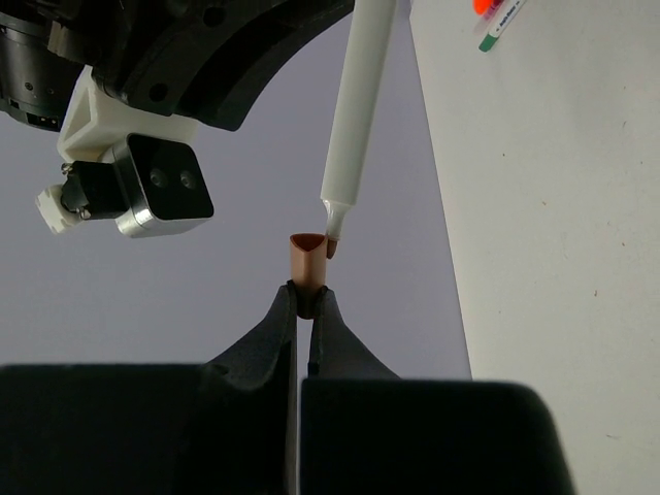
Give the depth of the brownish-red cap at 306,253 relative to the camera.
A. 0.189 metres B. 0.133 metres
B.
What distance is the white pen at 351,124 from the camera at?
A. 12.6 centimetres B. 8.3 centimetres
A.
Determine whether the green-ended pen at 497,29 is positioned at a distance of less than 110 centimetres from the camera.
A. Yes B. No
A.
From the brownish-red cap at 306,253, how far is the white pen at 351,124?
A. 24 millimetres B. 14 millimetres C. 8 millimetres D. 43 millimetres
D.
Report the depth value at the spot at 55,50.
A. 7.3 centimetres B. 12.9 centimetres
B.
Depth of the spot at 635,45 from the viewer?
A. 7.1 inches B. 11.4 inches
B.
